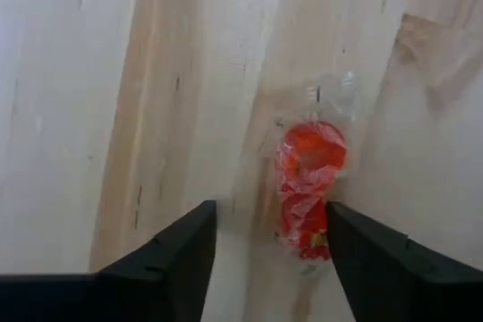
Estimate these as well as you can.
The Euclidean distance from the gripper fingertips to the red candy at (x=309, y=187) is 18 millimeters.
